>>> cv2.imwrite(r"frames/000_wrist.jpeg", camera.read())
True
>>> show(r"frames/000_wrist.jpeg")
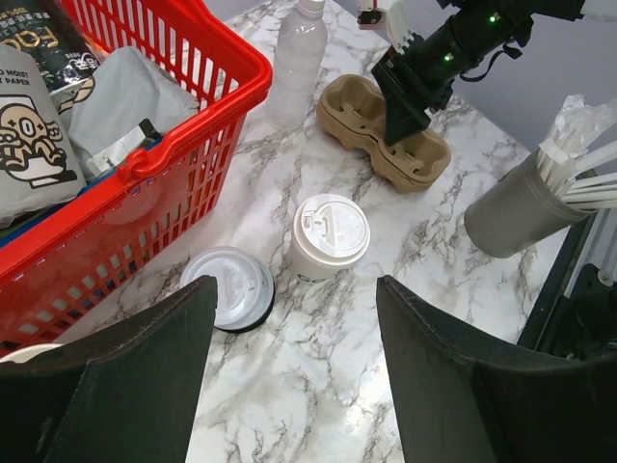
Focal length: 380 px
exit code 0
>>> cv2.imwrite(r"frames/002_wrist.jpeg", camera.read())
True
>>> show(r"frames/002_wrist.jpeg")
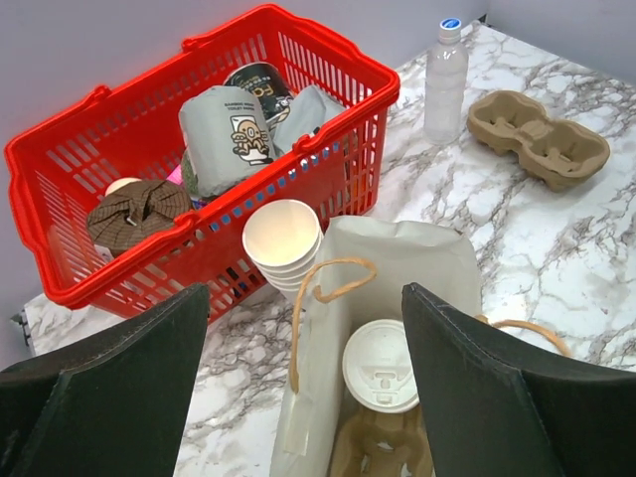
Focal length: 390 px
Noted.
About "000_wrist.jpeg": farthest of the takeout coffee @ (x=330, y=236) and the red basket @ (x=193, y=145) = The takeout coffee.
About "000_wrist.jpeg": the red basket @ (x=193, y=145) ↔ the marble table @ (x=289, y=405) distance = 31.1 cm.
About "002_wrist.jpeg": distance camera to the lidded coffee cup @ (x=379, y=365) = 38.1 cm.
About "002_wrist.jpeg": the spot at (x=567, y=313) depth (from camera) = 51.0 cm.
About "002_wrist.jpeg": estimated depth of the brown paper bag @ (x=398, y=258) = 34.1 cm.
